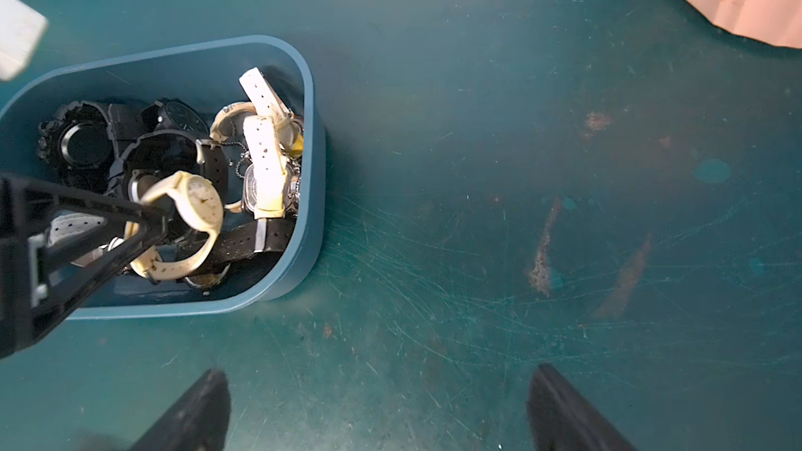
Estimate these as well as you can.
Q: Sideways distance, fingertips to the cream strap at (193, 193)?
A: 105 mm to the left
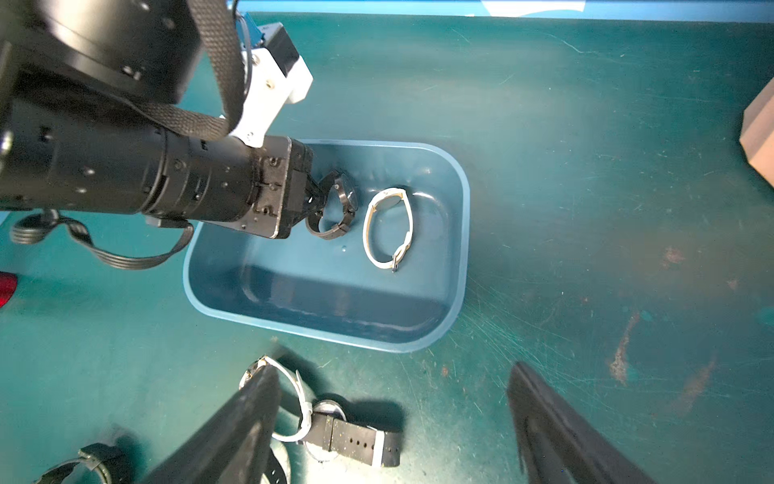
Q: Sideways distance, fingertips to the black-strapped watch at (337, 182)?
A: 50 mm to the left
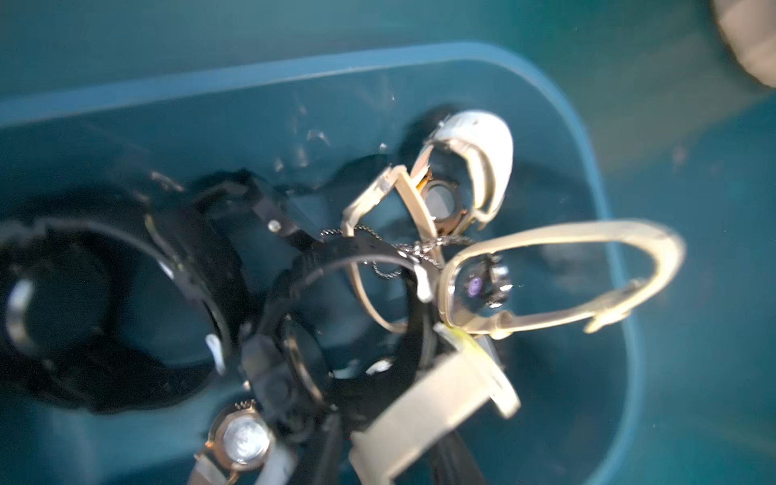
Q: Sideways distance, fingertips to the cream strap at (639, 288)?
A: 85 mm to the right
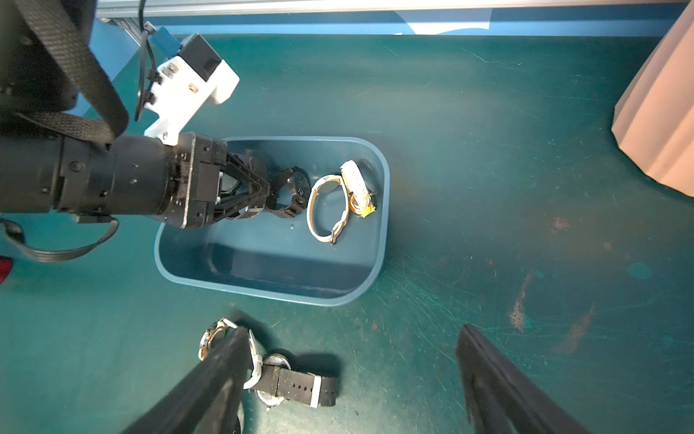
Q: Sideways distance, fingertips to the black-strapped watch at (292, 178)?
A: 66 mm to the left
